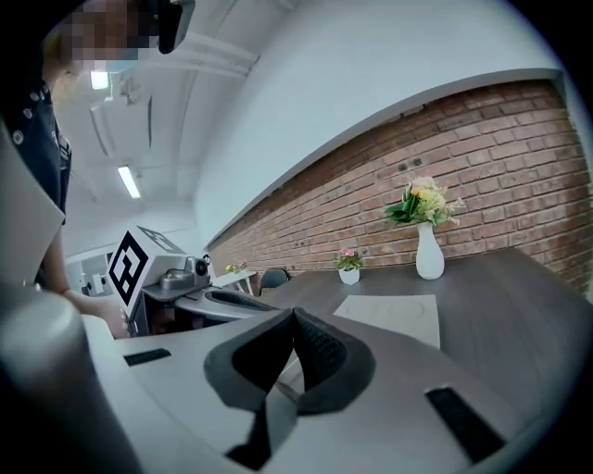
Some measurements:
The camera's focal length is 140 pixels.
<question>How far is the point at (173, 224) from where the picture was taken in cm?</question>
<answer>278 centimetres</answer>
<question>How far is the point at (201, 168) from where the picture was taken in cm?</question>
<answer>209 centimetres</answer>
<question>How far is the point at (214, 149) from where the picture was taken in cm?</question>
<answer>155 centimetres</answer>
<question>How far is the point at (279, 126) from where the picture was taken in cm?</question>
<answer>76 centimetres</answer>
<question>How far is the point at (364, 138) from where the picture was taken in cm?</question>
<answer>57 centimetres</answer>
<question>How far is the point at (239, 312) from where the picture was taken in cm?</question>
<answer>11 centimetres</answer>
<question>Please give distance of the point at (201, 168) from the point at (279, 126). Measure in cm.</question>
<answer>216 centimetres</answer>
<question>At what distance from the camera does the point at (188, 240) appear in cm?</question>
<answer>297 centimetres</answer>
